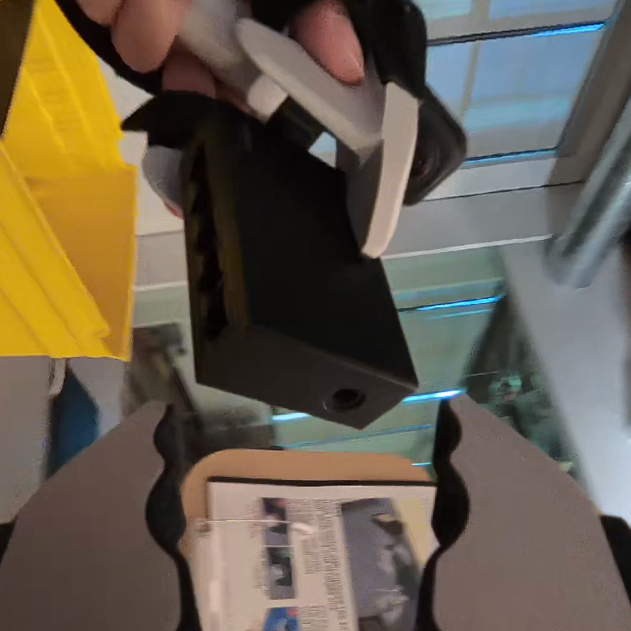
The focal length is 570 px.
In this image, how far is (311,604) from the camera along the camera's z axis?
40.2cm

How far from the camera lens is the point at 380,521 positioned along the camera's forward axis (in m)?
0.466

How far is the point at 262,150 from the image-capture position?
0.172 metres

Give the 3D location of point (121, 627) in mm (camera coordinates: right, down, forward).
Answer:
(-25, 40, 66)

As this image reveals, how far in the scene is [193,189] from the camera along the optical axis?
171 millimetres

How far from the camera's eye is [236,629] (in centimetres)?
36.8

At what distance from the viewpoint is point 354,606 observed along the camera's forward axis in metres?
0.411

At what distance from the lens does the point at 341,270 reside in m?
0.159

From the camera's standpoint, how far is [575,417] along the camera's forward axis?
3.061 metres

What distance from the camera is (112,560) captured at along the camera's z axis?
7.8 cm

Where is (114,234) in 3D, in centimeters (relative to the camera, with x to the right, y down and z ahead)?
(-16.3, -5.9, 49.0)

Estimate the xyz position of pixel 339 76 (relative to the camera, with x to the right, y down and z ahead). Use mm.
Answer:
(7, -67, 189)
